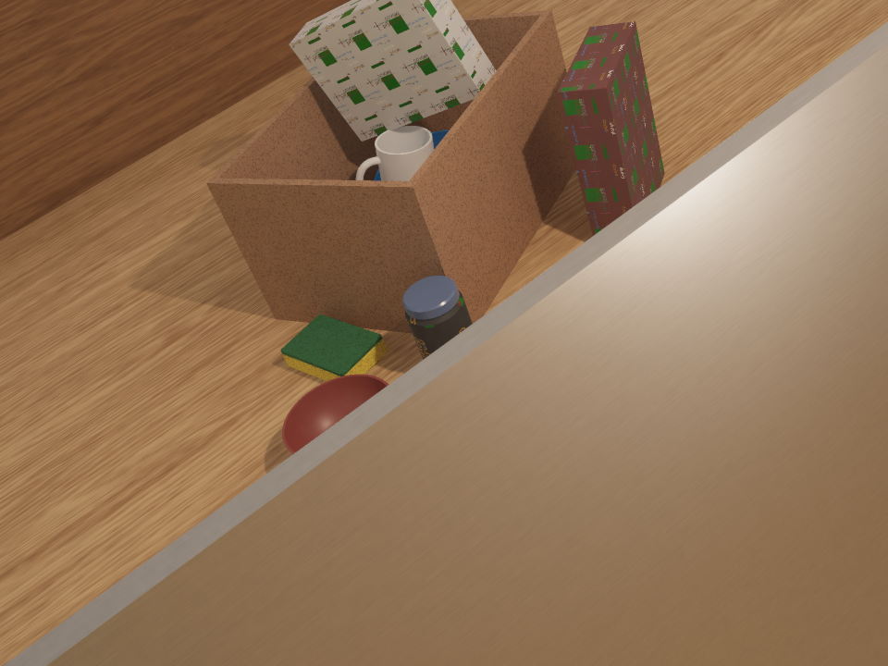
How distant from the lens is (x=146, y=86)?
1.907 m

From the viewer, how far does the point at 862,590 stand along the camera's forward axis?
1.067 m

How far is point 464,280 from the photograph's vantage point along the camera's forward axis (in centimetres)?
124.4

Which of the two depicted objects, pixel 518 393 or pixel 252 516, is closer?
pixel 252 516

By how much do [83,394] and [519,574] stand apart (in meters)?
0.875

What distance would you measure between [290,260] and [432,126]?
0.393m

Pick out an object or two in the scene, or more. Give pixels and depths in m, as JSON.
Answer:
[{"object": "jar", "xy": [435, 313], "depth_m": 1.159}]

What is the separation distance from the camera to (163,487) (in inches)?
48.05

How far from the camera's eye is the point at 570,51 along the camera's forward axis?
177.2 centimetres

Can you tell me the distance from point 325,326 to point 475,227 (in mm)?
231

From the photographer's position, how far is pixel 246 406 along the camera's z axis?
4.237 ft

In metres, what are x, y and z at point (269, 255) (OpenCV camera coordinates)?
(-0.219, -0.097, 1.328)

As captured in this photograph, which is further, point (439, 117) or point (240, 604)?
point (439, 117)

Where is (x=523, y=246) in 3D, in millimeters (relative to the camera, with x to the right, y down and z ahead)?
(102, -112, 1365)

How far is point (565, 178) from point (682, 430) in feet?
2.418

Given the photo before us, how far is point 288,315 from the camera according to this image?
4.592 feet

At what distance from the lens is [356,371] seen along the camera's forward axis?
125.7 cm

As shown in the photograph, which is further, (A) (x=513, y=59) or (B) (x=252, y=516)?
(A) (x=513, y=59)
